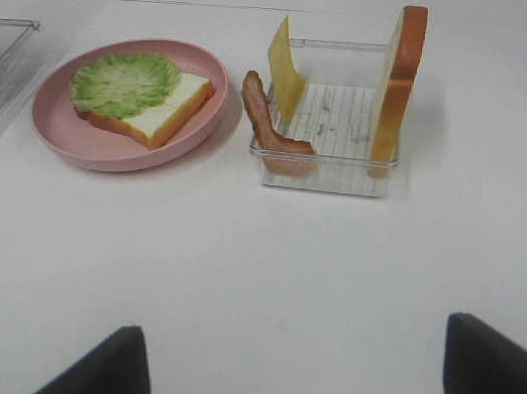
From the end effector fingertips to the bread near column 404, row 52 it is 33.9 cm.
